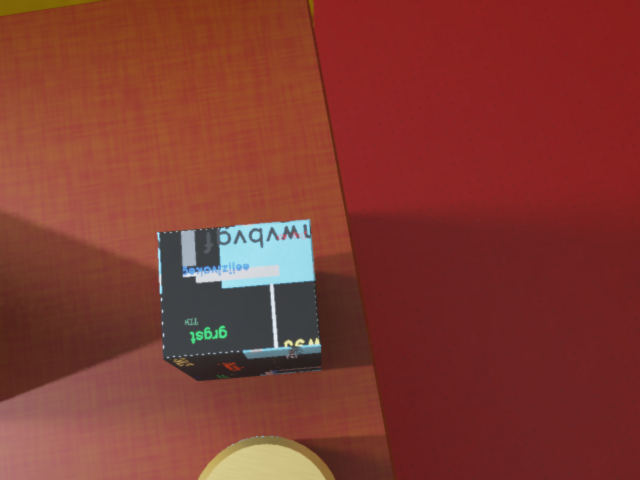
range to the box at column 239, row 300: 428 mm
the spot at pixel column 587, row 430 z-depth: 1294 mm
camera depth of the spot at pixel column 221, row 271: 432 mm
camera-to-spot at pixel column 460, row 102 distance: 1422 mm
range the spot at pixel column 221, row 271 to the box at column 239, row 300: 17 mm
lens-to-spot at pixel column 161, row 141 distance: 578 mm
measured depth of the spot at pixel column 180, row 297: 429 mm
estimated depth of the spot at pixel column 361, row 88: 1429 mm
